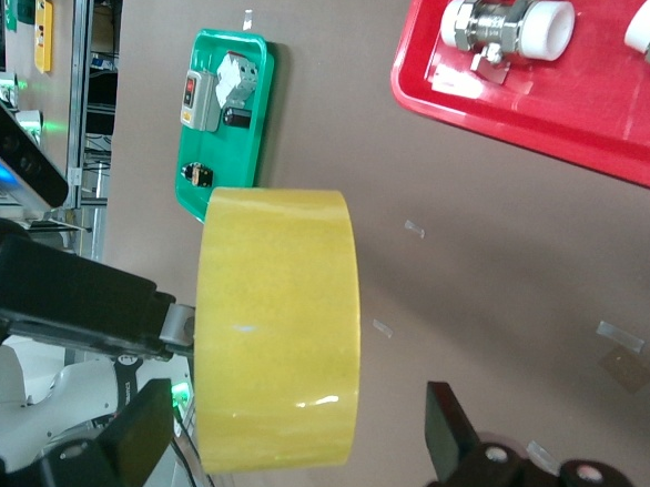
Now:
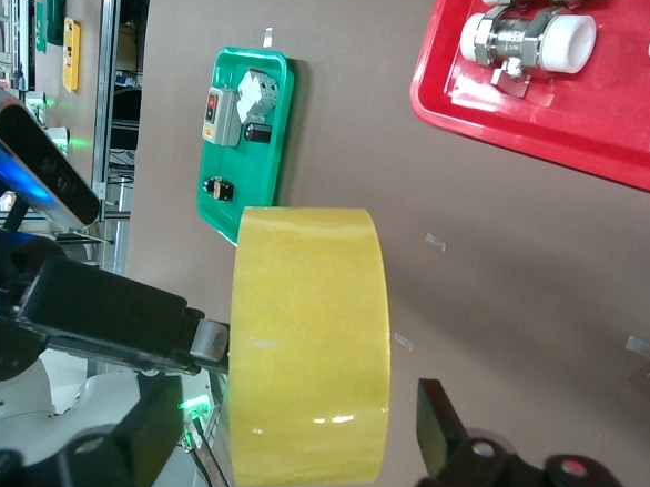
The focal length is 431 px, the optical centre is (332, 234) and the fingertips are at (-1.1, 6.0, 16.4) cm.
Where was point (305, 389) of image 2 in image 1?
[273, 371]
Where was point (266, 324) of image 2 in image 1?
[233, 305]
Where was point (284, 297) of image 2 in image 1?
[252, 278]
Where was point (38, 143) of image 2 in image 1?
out of view
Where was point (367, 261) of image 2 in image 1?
[339, 242]
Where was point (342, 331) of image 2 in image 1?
[311, 312]
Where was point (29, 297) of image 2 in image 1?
out of view
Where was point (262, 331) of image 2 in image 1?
[228, 312]
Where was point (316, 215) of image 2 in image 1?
[287, 196]
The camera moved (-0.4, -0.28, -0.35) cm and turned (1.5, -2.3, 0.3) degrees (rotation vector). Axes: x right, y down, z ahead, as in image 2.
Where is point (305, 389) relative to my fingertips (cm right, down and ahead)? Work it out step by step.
Match in image 1: (273, 371)
Lens distortion: small
Without the rotation = (273, 371) rotated by (-1.5, 2.3, -0.3) degrees = (291, 383)
Disparity in x = 291 - 305 = -14 px
Pixels from centre = 291 - 332 = -41 px
Depth = (focal length · move right - pixels from centre · move ahead) / disparity = (431 · (-0.4) - (-41) · (-0.35)) / (-14) = (-172.4 - 14.35) / (-14) = -186.75 / (-14) = 13.3 cm
Right of the camera = (x - centre x) · depth / focal length = (305 - 332) · 13.3 / 431 = -0.8 cm
Down from the camera = (y - centre y) · depth / focal length = (389 - 234) · 13.3 / 431 = 4.8 cm
From the fingertips = (right, down, depth) - fingertips = (-0.8, 4.8, 13.3) - (-1.1, 6.0, 16.4) = (0.3, -1.2, -3.1) cm
Between the fingers? maybe
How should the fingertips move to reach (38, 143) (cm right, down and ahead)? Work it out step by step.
Match in image 1: out of view, so can't triangulate
Depth ≈ 20.0 cm
Right of the camera ≈ -13.8 cm
Down from the camera ≈ -4.3 cm
From the fingertips = (right, down, depth) - fingertips = (-13.8, -4.3, 20.0) - (-1.1, 6.0, 16.4) = (-12.7, -10.3, 3.6) cm
Between the fingers? no
